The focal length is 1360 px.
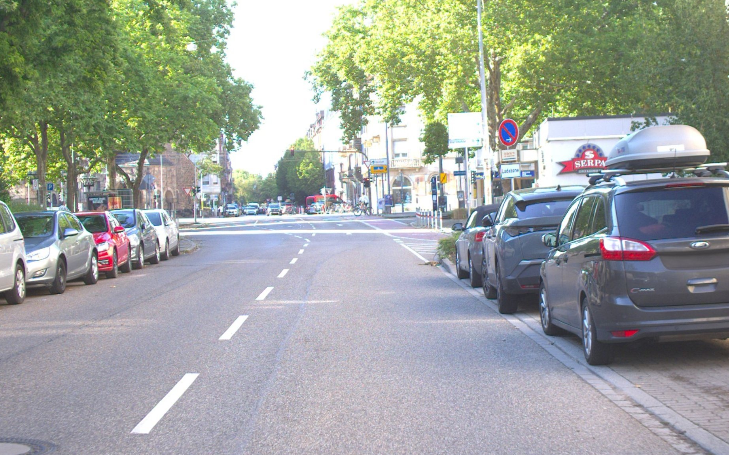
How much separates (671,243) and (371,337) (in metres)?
4.45

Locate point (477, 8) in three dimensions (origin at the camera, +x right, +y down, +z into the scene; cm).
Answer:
(538, -1039, 6452)

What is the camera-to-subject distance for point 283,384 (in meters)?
11.1

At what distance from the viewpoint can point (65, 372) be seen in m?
12.0

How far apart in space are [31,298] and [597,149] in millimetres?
37748

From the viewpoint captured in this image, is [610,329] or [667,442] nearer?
[667,442]

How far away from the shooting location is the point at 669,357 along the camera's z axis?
41.6 feet

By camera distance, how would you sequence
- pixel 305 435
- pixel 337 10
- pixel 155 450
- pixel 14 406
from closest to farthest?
pixel 155 450 → pixel 305 435 → pixel 14 406 → pixel 337 10

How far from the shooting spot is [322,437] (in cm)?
877

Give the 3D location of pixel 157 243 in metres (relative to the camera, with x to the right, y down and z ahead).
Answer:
(-5.14, 0.38, 33.62)

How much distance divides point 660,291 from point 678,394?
1.19 meters

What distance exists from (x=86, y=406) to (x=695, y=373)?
5.14m

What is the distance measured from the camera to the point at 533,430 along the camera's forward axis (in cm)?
903

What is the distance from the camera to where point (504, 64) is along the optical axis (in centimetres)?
7063

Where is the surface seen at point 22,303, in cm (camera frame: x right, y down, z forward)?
(-531, 117, 2106)

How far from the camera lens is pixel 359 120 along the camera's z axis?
76167mm

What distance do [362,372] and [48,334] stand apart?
5.04m

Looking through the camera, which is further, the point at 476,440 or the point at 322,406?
the point at 322,406

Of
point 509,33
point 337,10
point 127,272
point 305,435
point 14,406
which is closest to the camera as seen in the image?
point 305,435

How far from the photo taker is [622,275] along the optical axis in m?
11.7

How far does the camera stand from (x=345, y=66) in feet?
244

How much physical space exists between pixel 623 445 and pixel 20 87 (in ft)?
101

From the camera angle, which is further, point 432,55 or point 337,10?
point 337,10
